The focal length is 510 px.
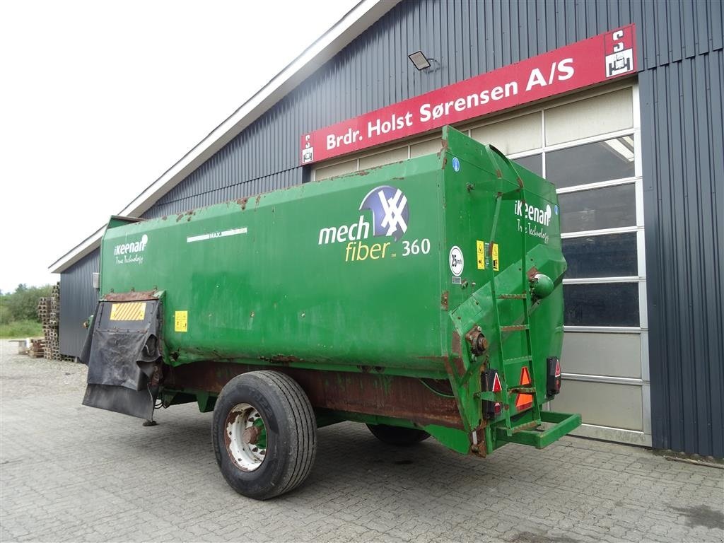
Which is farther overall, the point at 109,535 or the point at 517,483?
the point at 517,483

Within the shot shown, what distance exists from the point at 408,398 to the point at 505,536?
4.02ft

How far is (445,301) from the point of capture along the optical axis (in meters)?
3.61

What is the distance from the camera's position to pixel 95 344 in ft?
21.4

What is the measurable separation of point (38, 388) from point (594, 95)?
12.7 metres

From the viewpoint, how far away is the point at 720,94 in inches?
228

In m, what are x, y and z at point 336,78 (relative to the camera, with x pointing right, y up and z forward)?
(-0.51, 3.83, 10.16)

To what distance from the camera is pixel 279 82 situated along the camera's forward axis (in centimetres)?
1095

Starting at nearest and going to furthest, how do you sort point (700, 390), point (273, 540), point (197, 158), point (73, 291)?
point (273, 540)
point (700, 390)
point (197, 158)
point (73, 291)

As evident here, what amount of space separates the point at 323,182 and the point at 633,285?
171 inches

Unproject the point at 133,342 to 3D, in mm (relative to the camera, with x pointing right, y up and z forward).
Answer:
(-2679, -835, 6004)

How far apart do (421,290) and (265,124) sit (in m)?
9.01

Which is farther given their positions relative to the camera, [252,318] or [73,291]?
[73,291]

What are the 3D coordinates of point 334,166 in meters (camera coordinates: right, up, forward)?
(-0.55, 2.10, 10.24)

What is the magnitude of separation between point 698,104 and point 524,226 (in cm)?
313

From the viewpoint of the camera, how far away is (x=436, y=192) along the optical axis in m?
3.74

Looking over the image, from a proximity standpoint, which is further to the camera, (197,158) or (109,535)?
(197,158)

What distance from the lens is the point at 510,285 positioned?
4285 mm

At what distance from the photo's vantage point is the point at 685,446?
584 centimetres

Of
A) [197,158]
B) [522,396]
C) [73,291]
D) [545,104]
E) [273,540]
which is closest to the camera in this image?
[273,540]

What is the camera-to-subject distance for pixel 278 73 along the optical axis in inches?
432

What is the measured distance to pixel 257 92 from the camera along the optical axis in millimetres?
11422

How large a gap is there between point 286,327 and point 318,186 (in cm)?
131
